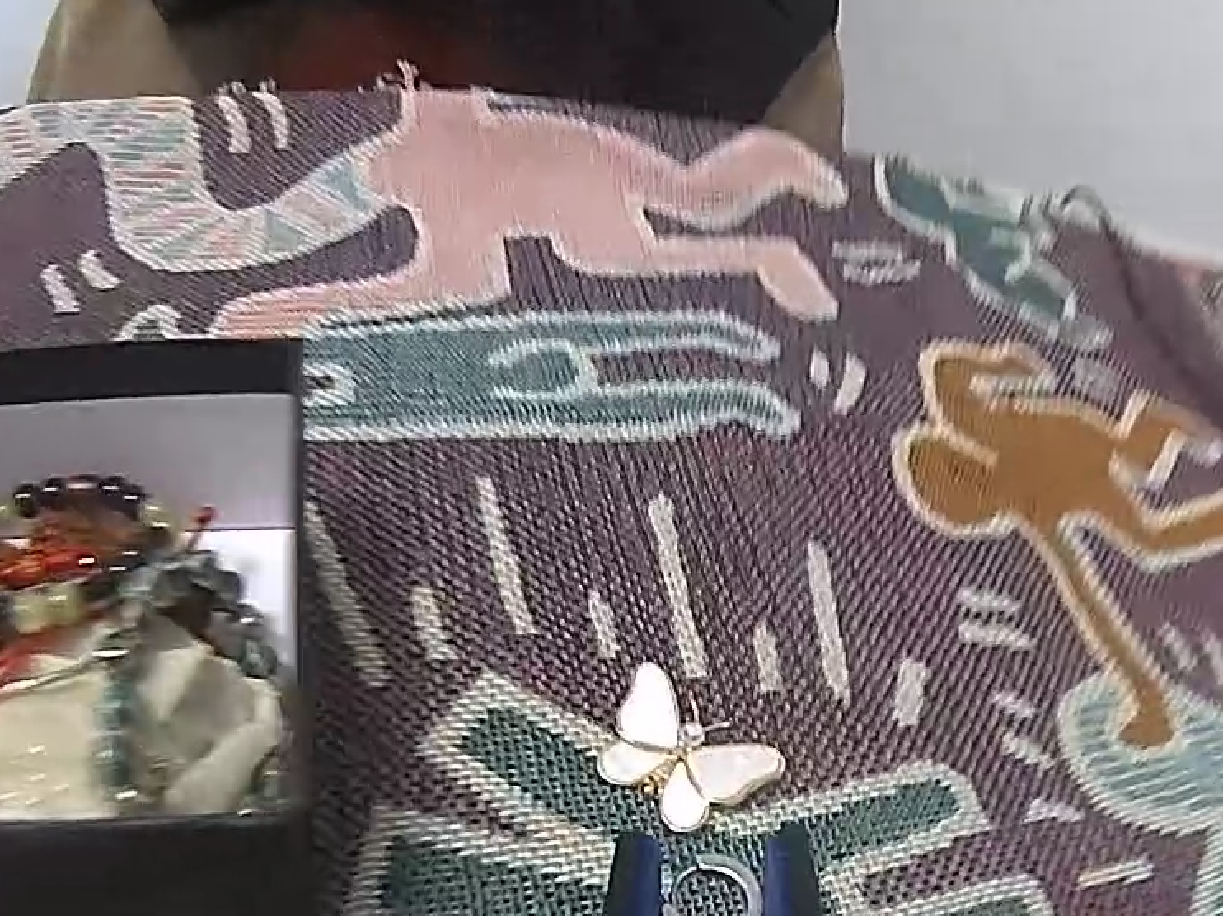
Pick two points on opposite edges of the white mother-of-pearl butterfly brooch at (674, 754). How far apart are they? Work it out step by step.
Physical size ~ 3.4 cm
Edge pixels: (618, 714), (740, 801)
Size in pixels = sqrt((740 - 618)**2 + (801 - 714)**2) = 150 px
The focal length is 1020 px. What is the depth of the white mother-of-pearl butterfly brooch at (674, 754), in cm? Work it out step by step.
Distance = focal length * physical size / size in pixels = 1020 * 3.4 / 150 = 23.1 cm
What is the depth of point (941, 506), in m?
0.32
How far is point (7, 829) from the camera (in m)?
0.12
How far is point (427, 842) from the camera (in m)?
0.20
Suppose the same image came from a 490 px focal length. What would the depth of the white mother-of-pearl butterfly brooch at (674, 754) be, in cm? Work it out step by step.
Distance = focal length * physical size / size in pixels = 490 * 3.4 / 150 = 11.1 cm
